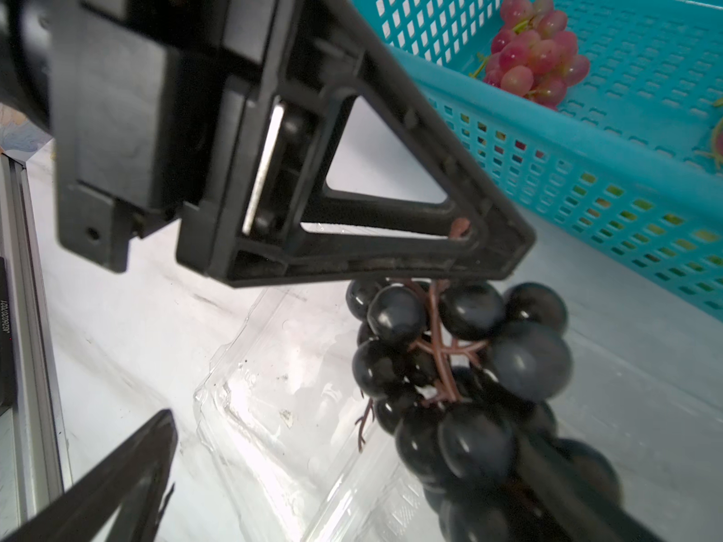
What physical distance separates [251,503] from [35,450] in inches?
8.63

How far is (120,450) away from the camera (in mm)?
68

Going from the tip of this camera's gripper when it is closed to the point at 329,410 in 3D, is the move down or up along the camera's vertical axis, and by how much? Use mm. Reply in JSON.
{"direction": "down", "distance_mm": 40}

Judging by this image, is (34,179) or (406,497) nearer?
(406,497)

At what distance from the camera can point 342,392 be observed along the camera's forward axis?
0.209 metres

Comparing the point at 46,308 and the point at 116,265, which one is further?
the point at 46,308

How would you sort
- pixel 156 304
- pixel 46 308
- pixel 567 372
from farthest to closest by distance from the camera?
pixel 46 308, pixel 156 304, pixel 567 372

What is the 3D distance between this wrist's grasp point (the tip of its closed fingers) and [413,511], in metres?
0.123

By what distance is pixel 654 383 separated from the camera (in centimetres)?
18.4

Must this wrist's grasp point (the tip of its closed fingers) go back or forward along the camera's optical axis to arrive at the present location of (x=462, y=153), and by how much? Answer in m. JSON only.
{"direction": "back", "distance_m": 0.027}

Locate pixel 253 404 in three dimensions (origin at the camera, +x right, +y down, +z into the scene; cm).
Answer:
(-8.0, 9.0, 21.7)

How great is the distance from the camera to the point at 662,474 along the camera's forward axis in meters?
0.171

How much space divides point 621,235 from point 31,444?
1.517 feet

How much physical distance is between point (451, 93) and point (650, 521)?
0.695 feet

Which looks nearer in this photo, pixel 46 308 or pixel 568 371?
pixel 568 371

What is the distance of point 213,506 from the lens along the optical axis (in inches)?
7.86

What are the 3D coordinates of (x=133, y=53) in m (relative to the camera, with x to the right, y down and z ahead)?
(-0.033, -0.030, 0.039)

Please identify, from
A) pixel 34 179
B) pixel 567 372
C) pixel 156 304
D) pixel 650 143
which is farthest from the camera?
pixel 34 179

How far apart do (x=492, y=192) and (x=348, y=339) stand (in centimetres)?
16.2

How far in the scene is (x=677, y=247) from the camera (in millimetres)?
153

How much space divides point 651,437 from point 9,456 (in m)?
0.477

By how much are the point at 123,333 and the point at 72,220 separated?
0.911 feet

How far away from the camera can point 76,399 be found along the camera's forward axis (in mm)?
248

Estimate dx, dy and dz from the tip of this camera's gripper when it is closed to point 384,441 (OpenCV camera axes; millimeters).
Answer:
(24, 51, 99)

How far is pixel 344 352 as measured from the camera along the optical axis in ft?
0.714

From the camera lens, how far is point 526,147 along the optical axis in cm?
16.0

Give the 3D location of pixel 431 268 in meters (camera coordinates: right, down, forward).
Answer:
(0.018, -0.001, 0.086)
